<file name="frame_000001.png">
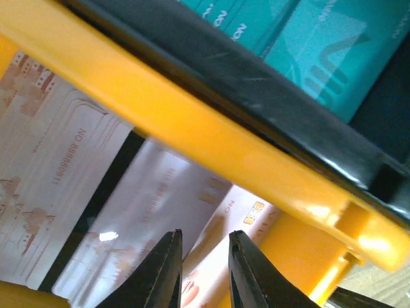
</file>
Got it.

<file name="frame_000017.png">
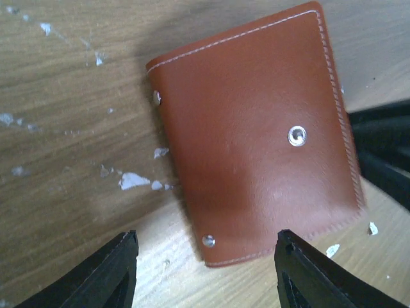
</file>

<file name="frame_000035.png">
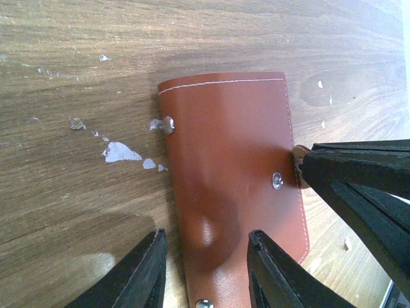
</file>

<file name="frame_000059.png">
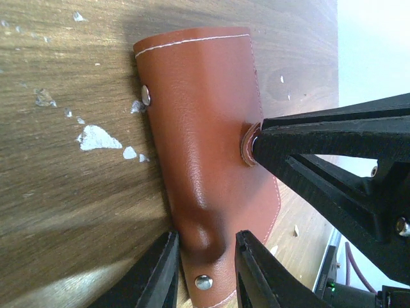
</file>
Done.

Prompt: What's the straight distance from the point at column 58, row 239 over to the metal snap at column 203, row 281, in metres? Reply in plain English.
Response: ~0.055 m

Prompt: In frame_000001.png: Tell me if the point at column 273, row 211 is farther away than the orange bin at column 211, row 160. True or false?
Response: true

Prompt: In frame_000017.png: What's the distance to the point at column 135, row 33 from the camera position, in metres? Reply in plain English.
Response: Somewhere near 0.117 m.

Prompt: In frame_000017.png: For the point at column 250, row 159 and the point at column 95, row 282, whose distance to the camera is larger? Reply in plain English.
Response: The farther one is the point at column 250, row 159.

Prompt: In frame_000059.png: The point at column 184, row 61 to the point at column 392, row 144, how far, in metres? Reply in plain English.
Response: About 0.073 m apart.

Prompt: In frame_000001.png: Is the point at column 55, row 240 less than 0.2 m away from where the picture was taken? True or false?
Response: true

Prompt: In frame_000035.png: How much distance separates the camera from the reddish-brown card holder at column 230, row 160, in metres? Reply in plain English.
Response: 0.099 m, roughly.

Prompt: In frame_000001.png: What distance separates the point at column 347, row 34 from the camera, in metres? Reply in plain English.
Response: Maybe 0.100 m.

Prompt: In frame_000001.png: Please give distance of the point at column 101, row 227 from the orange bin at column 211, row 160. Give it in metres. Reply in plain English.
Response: It's about 0.078 m.

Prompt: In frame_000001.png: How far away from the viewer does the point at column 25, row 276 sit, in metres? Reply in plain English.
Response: Roughly 0.107 m from the viewpoint.

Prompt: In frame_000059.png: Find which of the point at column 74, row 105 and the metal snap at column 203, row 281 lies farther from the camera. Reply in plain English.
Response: The more distant is the metal snap at column 203, row 281.

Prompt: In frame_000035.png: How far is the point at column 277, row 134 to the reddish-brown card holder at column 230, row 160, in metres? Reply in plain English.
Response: About 0.037 m.

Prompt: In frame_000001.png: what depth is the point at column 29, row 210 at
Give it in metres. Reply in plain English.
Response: Roughly 0.101 m from the viewpoint.

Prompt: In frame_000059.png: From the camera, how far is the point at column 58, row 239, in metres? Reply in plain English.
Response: It's 0.064 m away.

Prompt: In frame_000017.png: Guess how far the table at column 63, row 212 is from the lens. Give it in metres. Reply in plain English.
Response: About 0.101 m.

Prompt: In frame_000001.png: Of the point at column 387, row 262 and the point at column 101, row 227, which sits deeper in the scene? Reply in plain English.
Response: The point at column 101, row 227.

